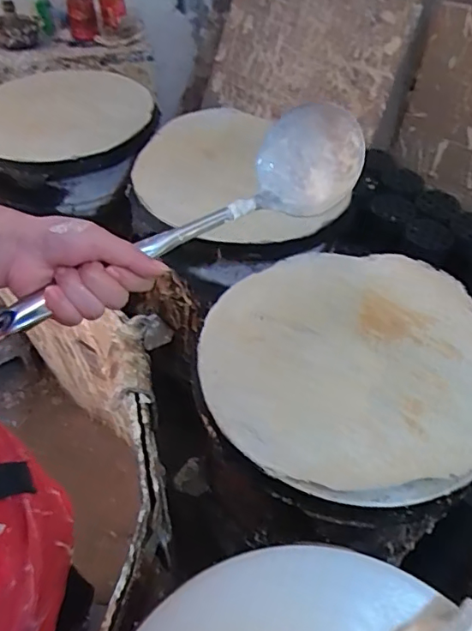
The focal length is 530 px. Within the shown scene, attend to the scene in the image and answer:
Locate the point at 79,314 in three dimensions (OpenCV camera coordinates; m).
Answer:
(-0.115, -0.001, 0.387)

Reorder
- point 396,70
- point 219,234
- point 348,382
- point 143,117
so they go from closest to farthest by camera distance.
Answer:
point 348,382 → point 219,234 → point 143,117 → point 396,70

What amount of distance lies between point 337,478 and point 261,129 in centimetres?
70.7

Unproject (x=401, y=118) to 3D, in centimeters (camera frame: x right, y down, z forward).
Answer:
(47.2, -56.0, 156.1)

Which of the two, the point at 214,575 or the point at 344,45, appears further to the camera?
the point at 344,45

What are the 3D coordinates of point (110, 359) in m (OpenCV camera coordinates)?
(-0.188, 0.066, 0.782)

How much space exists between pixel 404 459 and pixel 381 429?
42 mm

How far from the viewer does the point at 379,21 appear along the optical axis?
4.694 feet

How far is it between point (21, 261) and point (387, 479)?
0.42 m

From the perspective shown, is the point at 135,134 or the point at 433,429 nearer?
the point at 433,429

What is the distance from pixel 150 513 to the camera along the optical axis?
640mm

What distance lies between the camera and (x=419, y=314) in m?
0.74

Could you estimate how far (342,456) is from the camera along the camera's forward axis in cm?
58.1

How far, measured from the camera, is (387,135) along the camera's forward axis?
158.4cm

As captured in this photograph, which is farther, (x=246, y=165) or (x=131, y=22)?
(x=131, y=22)

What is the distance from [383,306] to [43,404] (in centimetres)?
126.4

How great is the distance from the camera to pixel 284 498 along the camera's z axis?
1.896 ft

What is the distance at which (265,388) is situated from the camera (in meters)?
0.64

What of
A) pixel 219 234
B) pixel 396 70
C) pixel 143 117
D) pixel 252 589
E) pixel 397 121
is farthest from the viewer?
pixel 397 121

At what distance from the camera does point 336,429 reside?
607mm

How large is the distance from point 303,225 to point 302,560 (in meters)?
0.52

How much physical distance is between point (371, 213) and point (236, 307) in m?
0.58

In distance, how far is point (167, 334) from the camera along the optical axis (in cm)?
107.5
